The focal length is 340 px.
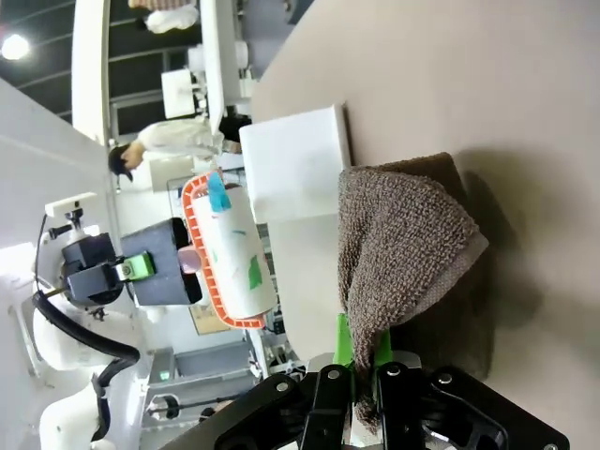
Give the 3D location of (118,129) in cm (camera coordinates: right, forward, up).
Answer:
(-300.3, 511.1, 178.8)

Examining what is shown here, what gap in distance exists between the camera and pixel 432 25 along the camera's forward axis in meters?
0.177

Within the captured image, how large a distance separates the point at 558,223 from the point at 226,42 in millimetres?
1625

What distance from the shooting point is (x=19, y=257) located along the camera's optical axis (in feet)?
7.007

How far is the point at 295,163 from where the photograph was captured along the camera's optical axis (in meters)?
0.328

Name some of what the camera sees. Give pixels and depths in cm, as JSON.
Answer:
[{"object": "towel", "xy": [402, 245], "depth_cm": 11.2}]

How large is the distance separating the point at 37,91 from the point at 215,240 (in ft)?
20.718

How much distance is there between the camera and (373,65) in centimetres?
25.3

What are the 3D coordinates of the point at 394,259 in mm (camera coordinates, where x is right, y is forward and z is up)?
(34, 113, -8)

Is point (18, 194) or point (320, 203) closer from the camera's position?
point (320, 203)

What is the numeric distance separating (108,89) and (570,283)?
6.319 meters

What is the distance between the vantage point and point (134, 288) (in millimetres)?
330

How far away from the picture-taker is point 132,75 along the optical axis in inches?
194.29

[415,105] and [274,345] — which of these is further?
[274,345]

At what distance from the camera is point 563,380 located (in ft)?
0.409

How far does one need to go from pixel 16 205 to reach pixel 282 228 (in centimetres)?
278.4

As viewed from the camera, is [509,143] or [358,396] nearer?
[358,396]

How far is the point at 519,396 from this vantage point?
156 millimetres
